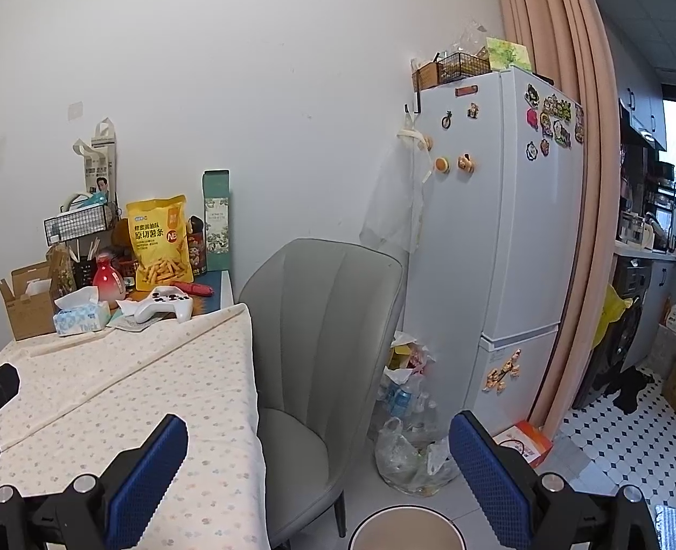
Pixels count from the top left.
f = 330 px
- What's the range from the camera to the point at (115, 164) (centimeters)?
- 94.6 cm
- Say whether the point at (356, 468) is located less than 200 cm from the camera that shot this.
- yes
- What's the depth of the point at (546, 277) in this frame (centimeters)?
- 99.5 cm
- If you stretched a string from the point at (295, 145) straight to the point at (546, 277), how long would it be (centimeters)?
- 101.1 cm
- In this photo, does the point at (466, 365) lie less than 80 cm from the point the shot was taken from?
- no
- Has the point at (295, 145) got more than 54 cm of space between it and the camera?
- yes
